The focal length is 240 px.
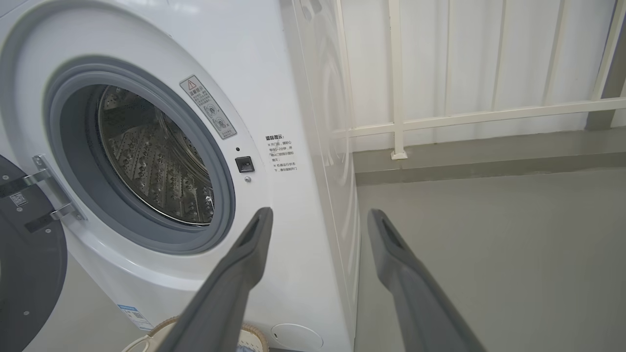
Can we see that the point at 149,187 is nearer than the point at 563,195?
Yes

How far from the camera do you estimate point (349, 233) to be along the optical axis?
53.1 centimetres

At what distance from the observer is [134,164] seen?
60.3 cm

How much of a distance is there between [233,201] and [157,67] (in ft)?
0.638

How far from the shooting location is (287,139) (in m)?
0.268

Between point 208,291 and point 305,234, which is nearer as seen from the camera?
point 208,291

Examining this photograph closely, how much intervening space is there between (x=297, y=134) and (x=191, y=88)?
0.454 feet

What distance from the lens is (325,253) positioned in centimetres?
34.2

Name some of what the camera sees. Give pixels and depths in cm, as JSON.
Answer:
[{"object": "white railing", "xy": [465, 115], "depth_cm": 94.0}]

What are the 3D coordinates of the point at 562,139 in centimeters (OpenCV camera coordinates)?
(106.2, -16.0, 96.9)

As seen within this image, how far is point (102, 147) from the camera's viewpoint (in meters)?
0.452

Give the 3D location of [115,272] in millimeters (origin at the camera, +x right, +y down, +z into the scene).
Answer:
(-413, 201, 492)

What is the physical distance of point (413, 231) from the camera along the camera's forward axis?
78.9cm

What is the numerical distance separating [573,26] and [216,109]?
1.212 meters

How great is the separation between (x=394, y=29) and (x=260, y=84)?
837 mm

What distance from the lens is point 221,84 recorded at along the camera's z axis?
252 millimetres

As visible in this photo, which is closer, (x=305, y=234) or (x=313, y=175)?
(x=313, y=175)

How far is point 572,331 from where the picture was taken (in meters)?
0.438
